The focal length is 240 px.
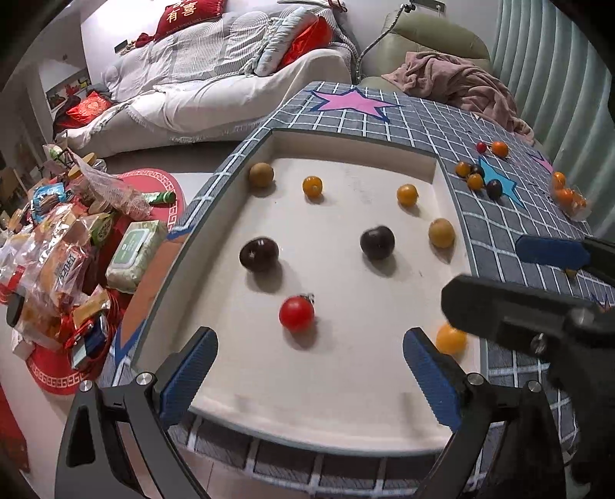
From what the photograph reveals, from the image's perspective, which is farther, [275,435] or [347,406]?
[347,406]

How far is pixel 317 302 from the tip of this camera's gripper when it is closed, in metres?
0.033

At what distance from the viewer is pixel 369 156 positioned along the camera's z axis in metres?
0.254

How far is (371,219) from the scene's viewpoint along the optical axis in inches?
8.21

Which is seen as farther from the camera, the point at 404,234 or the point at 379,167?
the point at 379,167

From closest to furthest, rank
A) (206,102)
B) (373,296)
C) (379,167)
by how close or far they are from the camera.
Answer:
(373,296)
(379,167)
(206,102)

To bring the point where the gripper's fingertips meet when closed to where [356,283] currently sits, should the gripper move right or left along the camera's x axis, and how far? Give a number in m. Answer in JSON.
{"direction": "right", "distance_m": 0.034}

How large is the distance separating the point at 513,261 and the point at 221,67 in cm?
176.9

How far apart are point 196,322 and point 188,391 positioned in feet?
0.284

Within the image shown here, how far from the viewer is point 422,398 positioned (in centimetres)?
12.3

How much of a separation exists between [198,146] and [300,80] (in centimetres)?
87.9

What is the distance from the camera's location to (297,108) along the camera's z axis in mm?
376

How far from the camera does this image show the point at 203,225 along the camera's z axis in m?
0.167

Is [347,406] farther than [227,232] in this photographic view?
No

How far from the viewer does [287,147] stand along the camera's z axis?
26.8 centimetres

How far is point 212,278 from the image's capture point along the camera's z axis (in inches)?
6.81

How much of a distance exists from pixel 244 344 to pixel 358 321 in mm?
77

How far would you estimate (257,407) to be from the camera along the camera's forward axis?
12.2 cm

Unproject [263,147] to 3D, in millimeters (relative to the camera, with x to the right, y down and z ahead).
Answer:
(-54, -134, 247)

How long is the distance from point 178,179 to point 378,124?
3.966ft

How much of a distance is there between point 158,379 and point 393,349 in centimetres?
13.6

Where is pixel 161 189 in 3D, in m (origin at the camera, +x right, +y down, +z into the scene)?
(-0.421, -0.207, 0.554)

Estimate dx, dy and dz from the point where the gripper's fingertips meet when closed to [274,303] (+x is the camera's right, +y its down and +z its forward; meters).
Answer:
(-0.024, -0.006, 0.031)

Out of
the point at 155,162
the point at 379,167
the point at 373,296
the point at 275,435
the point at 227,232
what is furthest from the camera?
the point at 155,162

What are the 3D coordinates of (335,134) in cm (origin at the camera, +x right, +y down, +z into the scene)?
(3.0, -15.1, 24.9)

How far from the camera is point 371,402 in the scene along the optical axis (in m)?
0.124

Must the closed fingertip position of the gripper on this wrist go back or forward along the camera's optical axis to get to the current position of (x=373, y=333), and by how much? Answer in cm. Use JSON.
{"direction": "forward", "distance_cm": 1.9}
